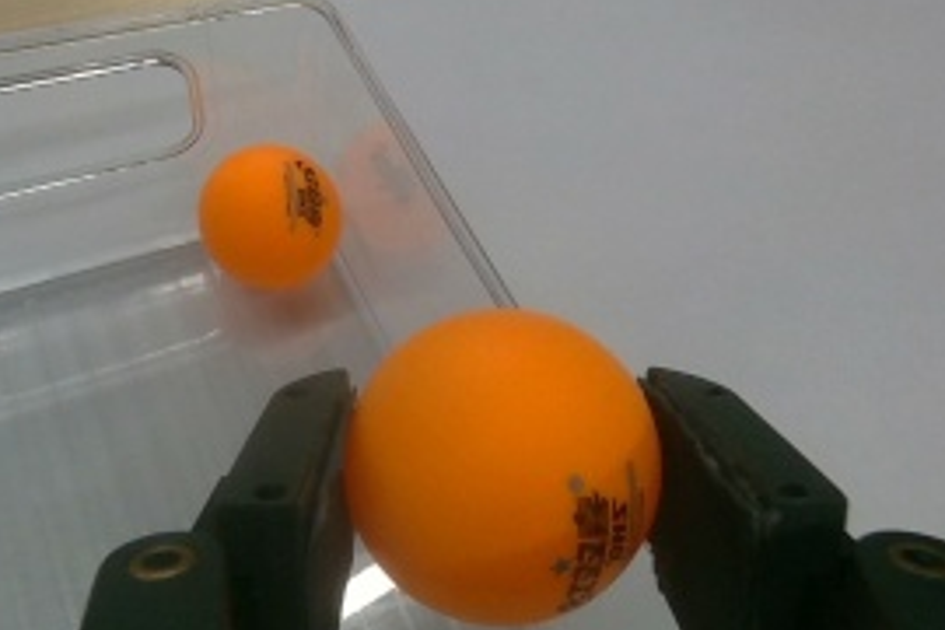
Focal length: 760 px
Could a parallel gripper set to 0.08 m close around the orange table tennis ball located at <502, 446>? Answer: Yes
